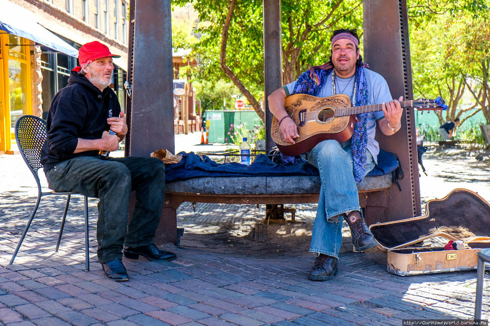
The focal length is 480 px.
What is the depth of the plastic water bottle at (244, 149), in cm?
557.0
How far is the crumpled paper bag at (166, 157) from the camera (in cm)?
417.6
